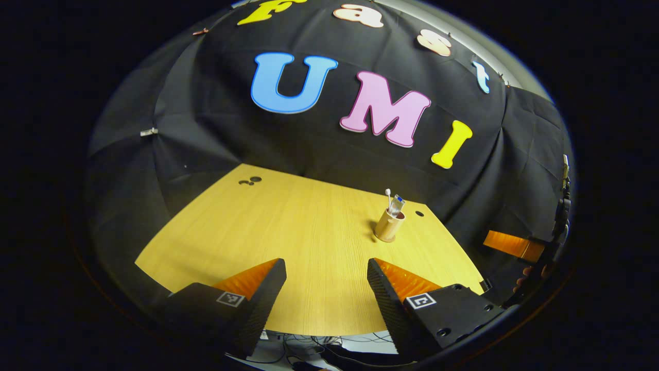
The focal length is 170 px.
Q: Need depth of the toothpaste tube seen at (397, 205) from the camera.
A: 0.518 m.
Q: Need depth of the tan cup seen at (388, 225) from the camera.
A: 0.533 m.
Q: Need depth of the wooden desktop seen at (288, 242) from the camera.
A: 0.454 m.
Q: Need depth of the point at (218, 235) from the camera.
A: 0.389 m.
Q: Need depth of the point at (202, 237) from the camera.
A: 0.357 m.
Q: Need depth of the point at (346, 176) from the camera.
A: 0.776 m.
